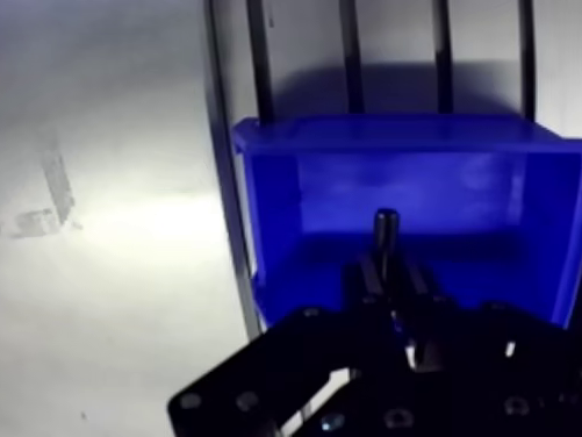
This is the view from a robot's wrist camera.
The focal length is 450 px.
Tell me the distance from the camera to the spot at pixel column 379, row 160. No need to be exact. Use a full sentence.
The distance from the camera to the spot at pixel column 379, row 160 is 10 inches.
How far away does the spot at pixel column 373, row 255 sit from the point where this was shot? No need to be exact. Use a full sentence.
The distance between the lens and the spot at pixel column 373, row 255 is 7 inches.
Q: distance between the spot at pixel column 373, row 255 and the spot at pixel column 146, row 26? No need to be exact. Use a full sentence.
From the spot at pixel column 373, row 255 to the spot at pixel column 146, row 26 it is 7 inches.
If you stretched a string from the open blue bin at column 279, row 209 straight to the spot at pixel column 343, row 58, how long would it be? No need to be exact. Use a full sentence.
The estimated distance from the spot at pixel column 343, row 58 to the open blue bin at column 279, row 209 is 4 inches.
